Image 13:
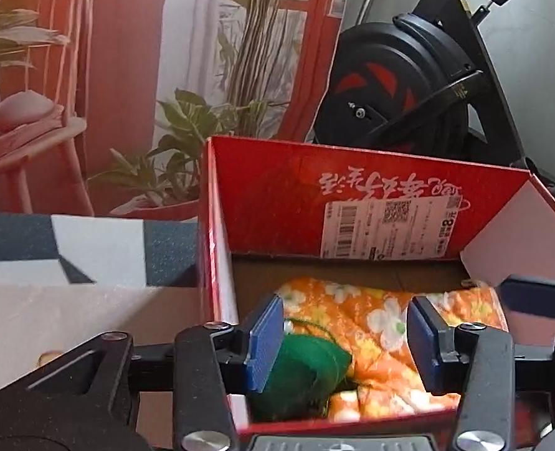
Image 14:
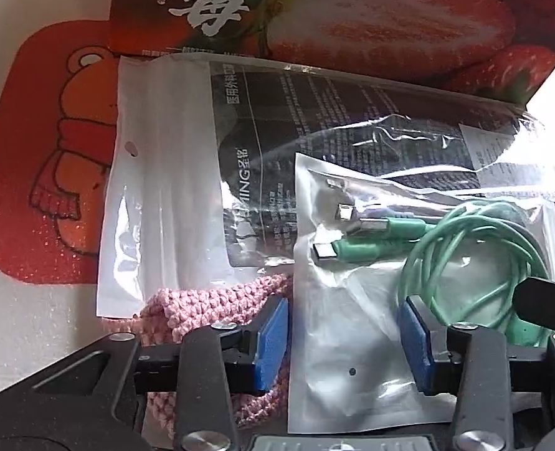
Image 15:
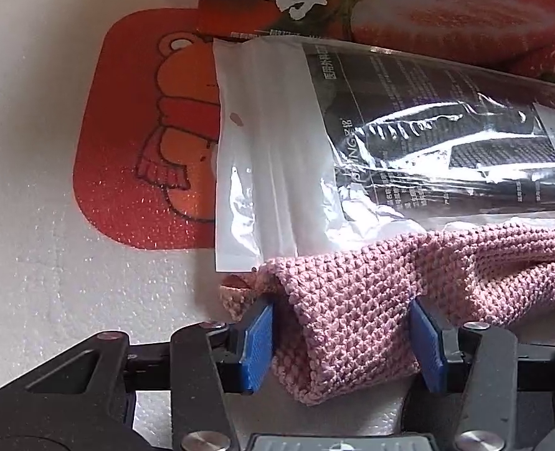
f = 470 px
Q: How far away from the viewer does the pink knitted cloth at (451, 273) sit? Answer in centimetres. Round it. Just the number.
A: 16
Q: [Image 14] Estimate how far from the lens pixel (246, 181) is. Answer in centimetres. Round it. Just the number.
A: 20
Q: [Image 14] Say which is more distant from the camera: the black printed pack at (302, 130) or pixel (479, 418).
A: black printed pack at (302, 130)
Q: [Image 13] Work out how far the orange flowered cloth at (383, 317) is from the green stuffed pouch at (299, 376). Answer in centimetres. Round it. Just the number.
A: 12
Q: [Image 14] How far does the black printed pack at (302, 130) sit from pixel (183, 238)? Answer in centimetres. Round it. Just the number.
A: 8
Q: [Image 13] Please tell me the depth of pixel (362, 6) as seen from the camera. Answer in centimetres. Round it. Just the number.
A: 127
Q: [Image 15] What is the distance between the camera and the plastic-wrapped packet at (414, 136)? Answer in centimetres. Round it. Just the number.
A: 22
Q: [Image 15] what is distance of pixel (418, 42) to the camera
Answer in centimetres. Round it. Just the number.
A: 27
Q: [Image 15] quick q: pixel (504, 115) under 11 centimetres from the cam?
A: No
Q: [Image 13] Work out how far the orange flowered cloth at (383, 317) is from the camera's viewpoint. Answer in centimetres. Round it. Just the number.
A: 37
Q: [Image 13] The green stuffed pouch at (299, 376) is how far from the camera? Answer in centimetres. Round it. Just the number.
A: 28
